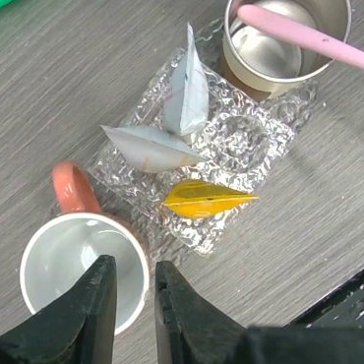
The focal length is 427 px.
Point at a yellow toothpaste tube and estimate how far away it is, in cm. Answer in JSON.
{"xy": [206, 198], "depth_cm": 22.2}
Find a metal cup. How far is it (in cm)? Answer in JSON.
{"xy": [337, 6], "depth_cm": 26.8}
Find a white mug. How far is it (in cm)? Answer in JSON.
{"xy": [59, 262], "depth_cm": 31.3}
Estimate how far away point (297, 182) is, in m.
0.352
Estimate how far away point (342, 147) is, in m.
0.347
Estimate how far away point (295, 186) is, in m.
0.352
